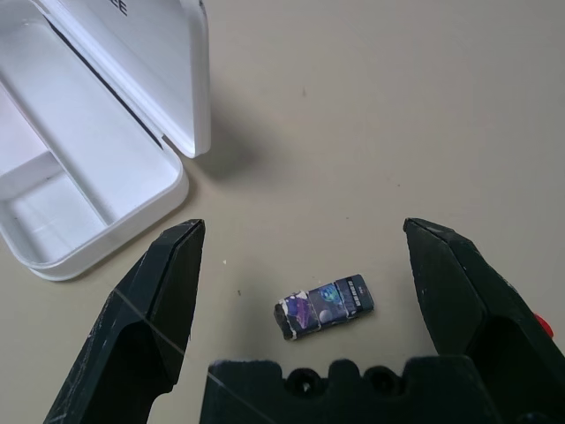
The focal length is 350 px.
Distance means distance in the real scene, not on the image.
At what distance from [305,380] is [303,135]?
0.163 metres

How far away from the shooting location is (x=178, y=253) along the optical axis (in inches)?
3.74

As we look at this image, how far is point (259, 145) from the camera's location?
203 mm

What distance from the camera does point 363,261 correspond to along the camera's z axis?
0.562ft

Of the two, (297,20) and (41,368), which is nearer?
(41,368)

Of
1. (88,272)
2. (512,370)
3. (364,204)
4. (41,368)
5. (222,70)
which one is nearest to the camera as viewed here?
(512,370)

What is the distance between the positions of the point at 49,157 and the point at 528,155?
274 mm

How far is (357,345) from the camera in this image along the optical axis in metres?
0.153

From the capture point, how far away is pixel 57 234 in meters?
0.169

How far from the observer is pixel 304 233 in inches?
6.98

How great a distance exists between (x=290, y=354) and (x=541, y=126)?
209mm

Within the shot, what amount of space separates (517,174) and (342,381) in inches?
7.68

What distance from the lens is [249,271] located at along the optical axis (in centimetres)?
16.7

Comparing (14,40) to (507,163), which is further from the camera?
(14,40)

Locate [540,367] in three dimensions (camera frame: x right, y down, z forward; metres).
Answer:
(0.050, 0.030, 0.066)

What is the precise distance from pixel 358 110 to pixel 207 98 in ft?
0.360

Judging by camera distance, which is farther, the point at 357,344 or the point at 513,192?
the point at 513,192

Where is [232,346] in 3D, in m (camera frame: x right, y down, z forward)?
(-0.019, 0.059, 0.151)

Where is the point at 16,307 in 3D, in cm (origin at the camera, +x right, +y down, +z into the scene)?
(-11.8, 4.4, 15.5)

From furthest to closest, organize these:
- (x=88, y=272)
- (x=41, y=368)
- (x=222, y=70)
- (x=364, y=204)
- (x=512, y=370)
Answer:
(x=222, y=70) > (x=364, y=204) > (x=88, y=272) > (x=41, y=368) > (x=512, y=370)

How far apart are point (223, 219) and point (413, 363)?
131 millimetres

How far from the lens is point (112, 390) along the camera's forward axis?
6.7 cm

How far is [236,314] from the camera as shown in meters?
0.157
